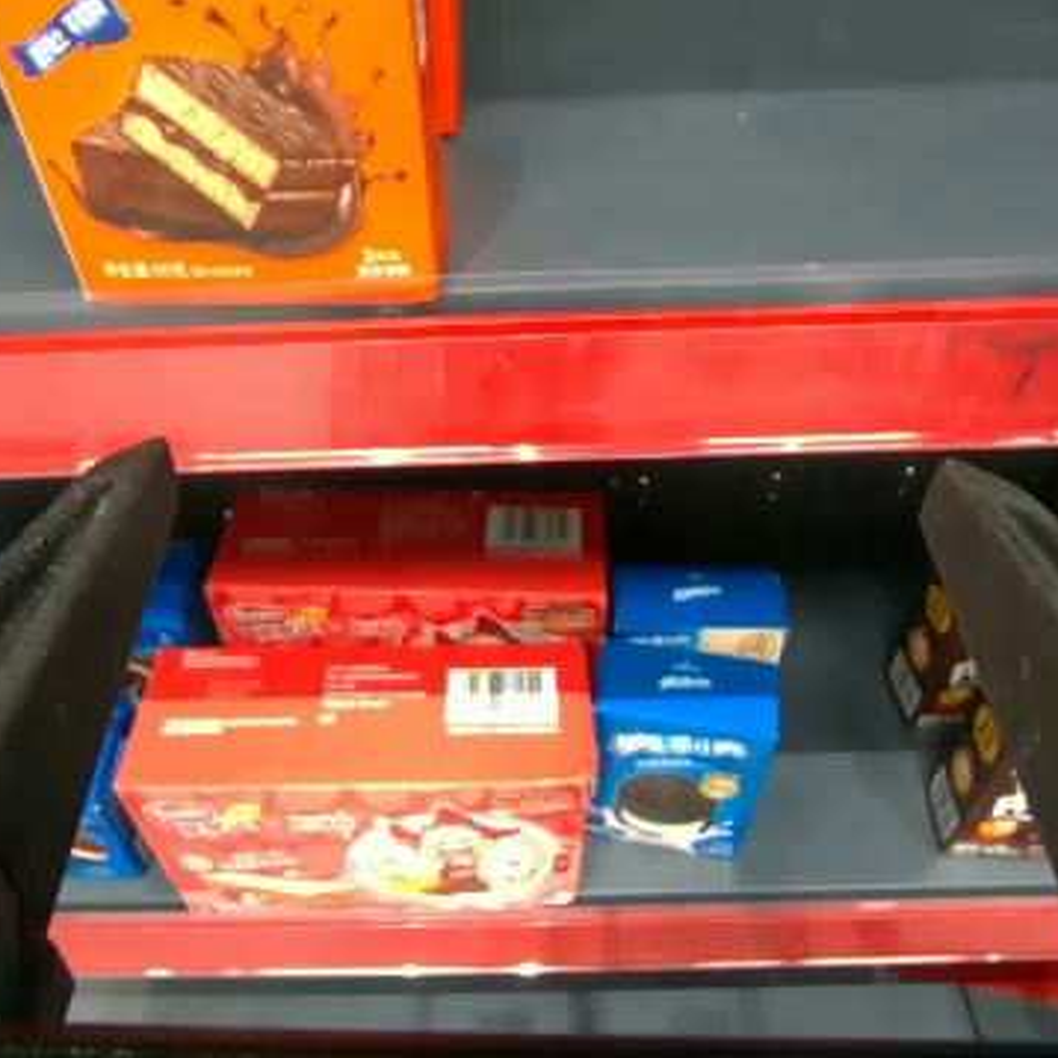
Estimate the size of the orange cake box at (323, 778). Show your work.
Real size ≈ 22.3 cm
Edges: (116, 780), (595, 776)
Size in the image = √((595 - 116)² + (780 - 776)²) = 479 px
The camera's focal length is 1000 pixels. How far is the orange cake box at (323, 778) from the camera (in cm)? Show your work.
Distance from the camera = focal length × real size / size in the image = 1000 × 22.3 / 479 = 46.6 cm
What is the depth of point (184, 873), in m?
0.528
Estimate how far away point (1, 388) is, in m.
0.274
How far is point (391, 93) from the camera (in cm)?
22.3
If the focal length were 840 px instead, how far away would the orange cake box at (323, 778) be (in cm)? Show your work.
Distance from the camera = focal length × real size / size in the image = 840 × 22.3 / 479 = 39.1 cm
